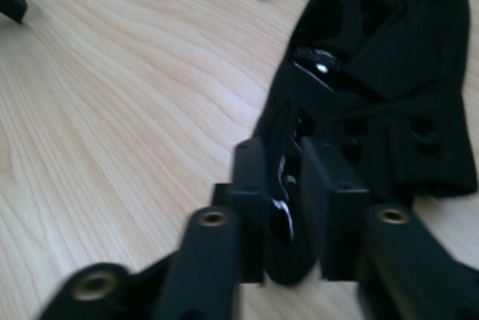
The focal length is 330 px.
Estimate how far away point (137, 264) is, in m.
0.14
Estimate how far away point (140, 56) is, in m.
0.22
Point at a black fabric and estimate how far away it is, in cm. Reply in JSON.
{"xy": [367, 87], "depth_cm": 17.0}
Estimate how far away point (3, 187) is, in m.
0.17
